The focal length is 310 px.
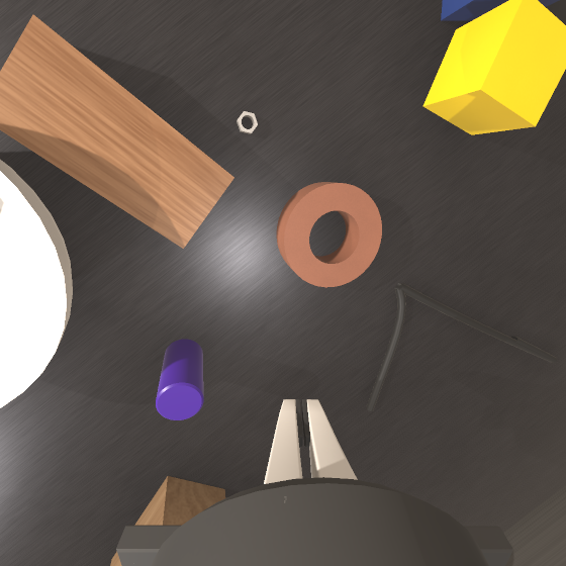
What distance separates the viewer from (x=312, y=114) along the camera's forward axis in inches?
6.90

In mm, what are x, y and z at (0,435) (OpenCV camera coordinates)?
(-176, 95, 192)

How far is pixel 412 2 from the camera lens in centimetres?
16.9

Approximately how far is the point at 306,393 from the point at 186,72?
22.2 centimetres

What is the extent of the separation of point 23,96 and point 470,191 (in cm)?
25.3

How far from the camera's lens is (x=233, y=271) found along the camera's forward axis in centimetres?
19.4

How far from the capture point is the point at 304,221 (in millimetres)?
175

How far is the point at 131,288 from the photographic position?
0.598 feet

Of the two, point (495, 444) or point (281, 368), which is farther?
point (495, 444)

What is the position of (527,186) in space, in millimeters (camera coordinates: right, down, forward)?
(181, -71, 228)

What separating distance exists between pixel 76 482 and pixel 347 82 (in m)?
0.315

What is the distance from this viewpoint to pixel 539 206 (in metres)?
0.237

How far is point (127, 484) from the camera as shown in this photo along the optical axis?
0.228m

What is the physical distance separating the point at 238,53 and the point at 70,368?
0.203m

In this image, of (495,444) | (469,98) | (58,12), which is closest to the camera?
(58,12)

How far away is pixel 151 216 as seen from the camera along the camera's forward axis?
0.146 m

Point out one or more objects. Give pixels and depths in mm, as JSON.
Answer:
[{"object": "cylinder", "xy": [181, 381], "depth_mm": 160}, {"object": "nut", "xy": [253, 119], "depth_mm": 164}, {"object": "block", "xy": [105, 135], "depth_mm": 132}]

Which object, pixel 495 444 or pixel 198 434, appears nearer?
pixel 198 434
